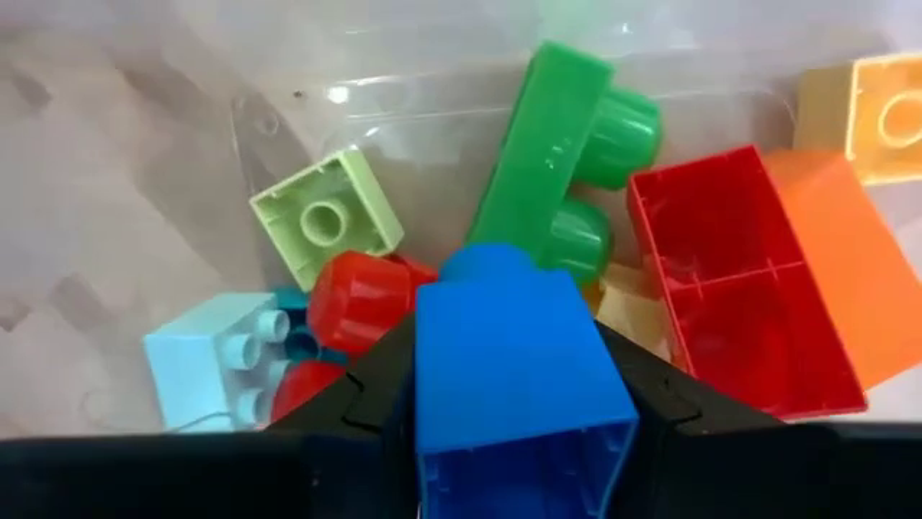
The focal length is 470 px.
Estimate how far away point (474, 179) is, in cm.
15.5
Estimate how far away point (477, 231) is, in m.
0.125
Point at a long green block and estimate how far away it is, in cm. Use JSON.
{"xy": [584, 134], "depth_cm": 11.7}
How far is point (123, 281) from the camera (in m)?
0.174
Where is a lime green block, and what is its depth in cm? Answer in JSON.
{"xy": [324, 214], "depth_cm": 13.9}
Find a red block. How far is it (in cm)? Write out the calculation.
Position in the image: (757, 343)
Edge pixels: (672, 325), (808, 267)
Size in pixels = √((808 − 672)² + (325 − 267)²) = 148 px
Real size ≈ 3.3 cm
Depth = focal length × real size ÷ size in pixels = 470 × 3.3 ÷ 148 = 10.5 cm
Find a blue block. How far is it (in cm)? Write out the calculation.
Position in the image: (526, 413)
Edge pixels: (415, 382), (621, 382)
Size in pixels = 621 − 415 = 206 px
Real size ≈ 3.0 cm
Depth = focal length × real size ÷ size in pixels = 470 × 3.0 ÷ 206 = 6.8 cm
